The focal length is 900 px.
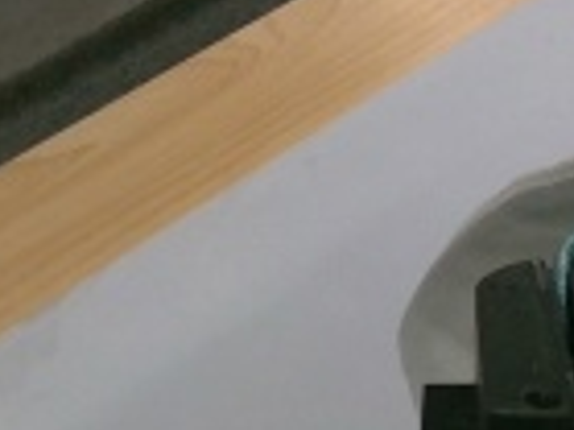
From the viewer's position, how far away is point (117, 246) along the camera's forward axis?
13.93 inches

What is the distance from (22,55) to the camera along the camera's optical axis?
137.1cm

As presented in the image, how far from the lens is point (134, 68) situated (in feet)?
4.514

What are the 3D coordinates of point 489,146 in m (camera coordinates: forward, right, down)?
(0.323, 0.074, -0.025)

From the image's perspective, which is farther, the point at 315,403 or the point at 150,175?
the point at 150,175

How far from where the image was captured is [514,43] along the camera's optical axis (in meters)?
0.352

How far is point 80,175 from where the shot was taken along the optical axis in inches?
15.07

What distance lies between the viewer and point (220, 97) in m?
0.394

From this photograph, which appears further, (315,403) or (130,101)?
(130,101)

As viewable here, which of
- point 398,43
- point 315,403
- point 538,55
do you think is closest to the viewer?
point 315,403

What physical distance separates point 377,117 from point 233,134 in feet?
0.218

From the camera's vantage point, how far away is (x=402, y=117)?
34.1 cm

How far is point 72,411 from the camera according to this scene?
11.57 inches

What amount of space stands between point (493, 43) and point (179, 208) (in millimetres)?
139

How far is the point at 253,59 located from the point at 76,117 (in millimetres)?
974

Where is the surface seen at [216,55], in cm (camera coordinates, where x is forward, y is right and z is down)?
(41.2, -2.8, -6.9)

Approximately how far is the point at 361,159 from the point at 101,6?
1.147 metres

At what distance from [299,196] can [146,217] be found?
0.216 ft

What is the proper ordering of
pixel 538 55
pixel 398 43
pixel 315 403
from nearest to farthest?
1. pixel 315 403
2. pixel 538 55
3. pixel 398 43

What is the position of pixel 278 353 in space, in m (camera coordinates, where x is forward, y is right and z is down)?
(0.290, -0.002, 0.044)

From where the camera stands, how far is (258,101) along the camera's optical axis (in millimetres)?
389

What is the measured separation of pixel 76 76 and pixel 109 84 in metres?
0.053

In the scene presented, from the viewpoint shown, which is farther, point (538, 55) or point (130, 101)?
point (130, 101)
